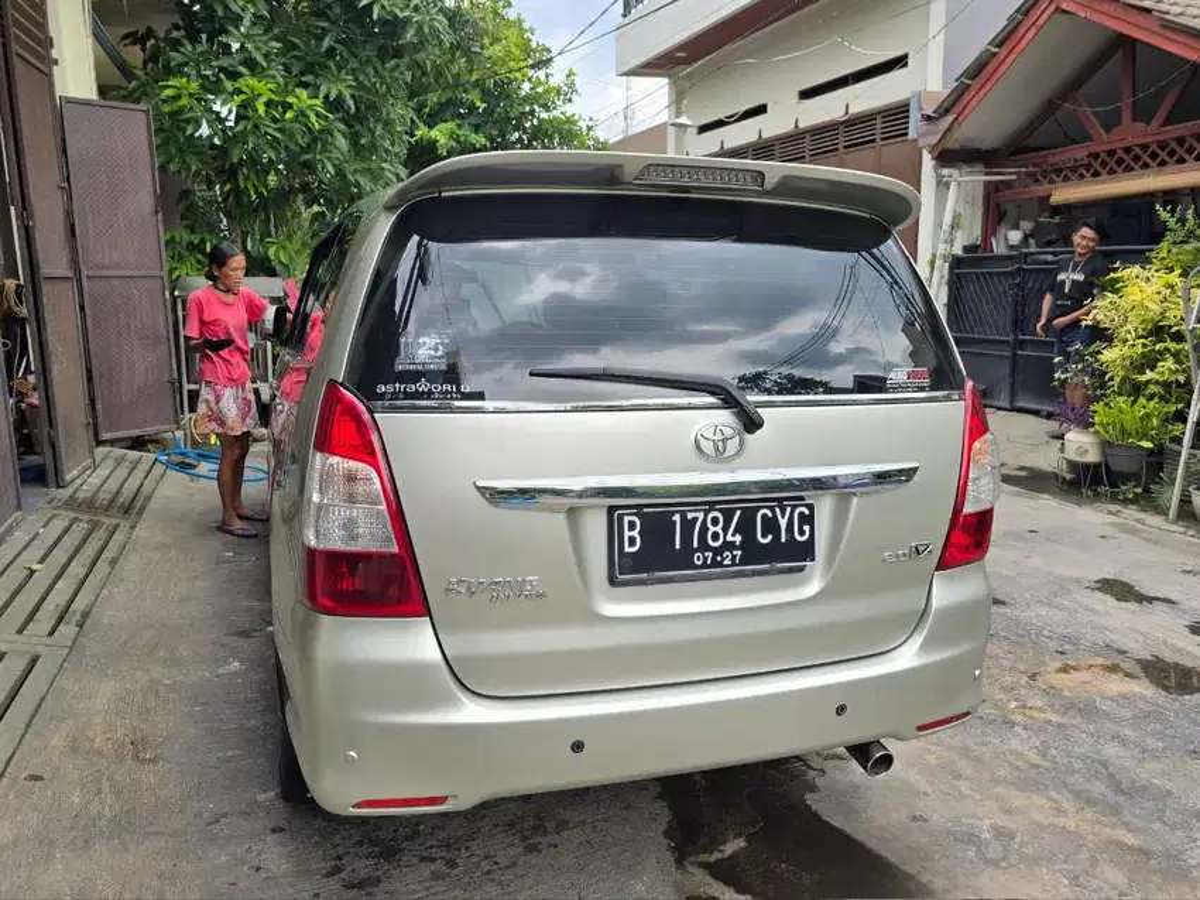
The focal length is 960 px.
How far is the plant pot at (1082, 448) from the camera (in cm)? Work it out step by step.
Edges: (1061, 447), (1103, 447)
Real size: about 29.6 cm
Apparent size = 1103 - 1061 = 42 px
Distance from the camera = focal length * real size / apparent size = 960 * 29.6 / 42 = 676.6 cm
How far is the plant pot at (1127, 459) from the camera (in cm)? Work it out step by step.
Edges: (1104, 456), (1146, 456)
Real size: about 30.0 cm
Apparent size = 1146 - 1104 = 42 px
Distance from the camera = focal length * real size / apparent size = 960 * 30.0 / 42 = 685.7 cm
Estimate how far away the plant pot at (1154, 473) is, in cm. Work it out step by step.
Edges: (1154, 451), (1148, 491)
Real size: about 28.6 cm
Apparent size = sqrt((1154 - 1148)^2 + (491 - 451)^2) = 40 px
Distance from the camera = focal length * real size / apparent size = 960 * 28.6 / 40 = 686.4 cm
